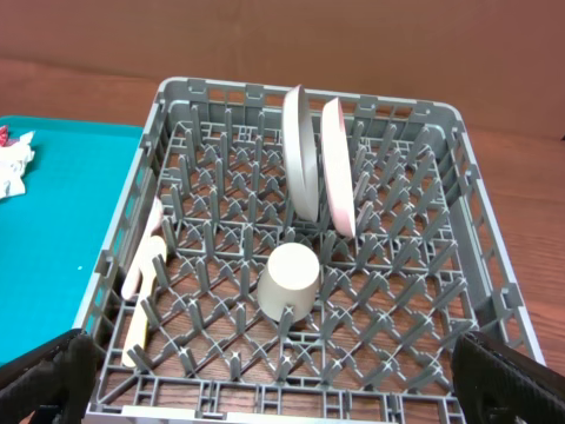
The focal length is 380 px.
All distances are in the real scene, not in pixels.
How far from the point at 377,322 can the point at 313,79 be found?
467 mm

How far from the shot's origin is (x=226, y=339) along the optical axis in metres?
0.47

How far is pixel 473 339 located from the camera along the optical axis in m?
0.09

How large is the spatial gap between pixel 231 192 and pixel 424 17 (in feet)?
1.38

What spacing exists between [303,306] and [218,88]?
38.3cm

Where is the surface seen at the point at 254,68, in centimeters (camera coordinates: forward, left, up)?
(72.4, 5.3, 27.2)

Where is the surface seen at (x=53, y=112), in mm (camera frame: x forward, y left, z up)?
(689, 423, 184)

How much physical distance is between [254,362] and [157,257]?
17.4 cm

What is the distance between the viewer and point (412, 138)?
0.69 m

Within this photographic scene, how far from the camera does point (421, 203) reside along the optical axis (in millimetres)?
597

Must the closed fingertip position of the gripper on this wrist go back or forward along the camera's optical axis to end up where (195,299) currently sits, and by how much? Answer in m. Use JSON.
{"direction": "forward", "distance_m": 0.360}

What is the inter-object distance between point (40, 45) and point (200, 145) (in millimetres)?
411

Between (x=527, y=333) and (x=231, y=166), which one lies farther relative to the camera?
(x=231, y=166)

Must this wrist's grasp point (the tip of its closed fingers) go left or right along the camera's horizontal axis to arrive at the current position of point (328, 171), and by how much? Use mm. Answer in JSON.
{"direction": "right", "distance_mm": 55}

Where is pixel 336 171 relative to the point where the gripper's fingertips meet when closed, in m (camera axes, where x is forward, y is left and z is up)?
(0.341, -0.063, 0.081)

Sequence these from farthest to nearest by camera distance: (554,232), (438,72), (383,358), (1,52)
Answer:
(1,52), (438,72), (554,232), (383,358)

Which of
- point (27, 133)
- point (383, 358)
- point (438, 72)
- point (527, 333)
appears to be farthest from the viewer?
point (438, 72)

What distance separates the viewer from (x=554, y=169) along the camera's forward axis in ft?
2.37

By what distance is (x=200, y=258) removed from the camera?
47.9 centimetres

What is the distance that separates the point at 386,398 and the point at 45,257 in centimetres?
48.4

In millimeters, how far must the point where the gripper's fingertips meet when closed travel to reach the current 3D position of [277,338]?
403

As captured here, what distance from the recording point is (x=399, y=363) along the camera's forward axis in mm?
483

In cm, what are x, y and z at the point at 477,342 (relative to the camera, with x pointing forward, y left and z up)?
(8.7, -4.4, -2.9)

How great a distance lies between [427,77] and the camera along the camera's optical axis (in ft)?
2.28

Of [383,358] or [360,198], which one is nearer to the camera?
[383,358]

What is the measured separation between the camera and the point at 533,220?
2.118 ft
